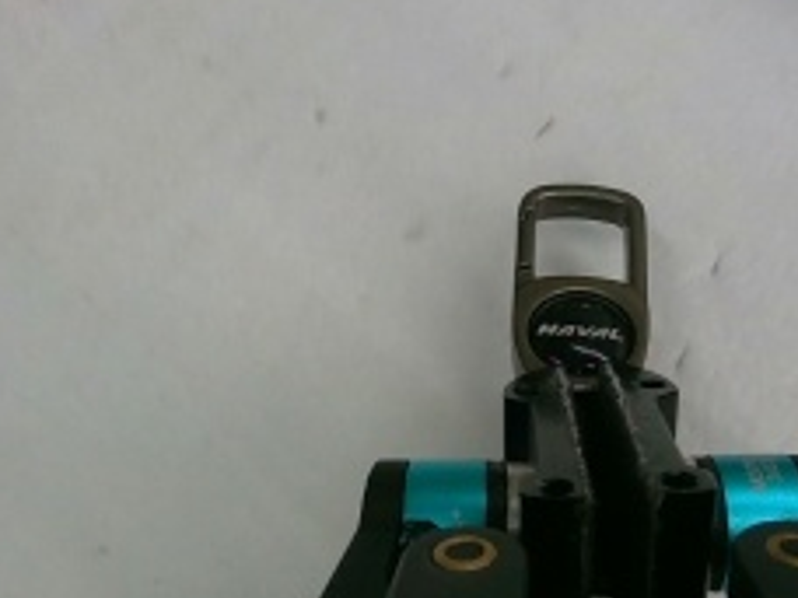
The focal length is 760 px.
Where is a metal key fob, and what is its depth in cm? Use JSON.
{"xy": [579, 312], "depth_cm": 11.2}
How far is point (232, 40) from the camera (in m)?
0.152
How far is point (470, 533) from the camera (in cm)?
7.6
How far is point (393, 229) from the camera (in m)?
0.143
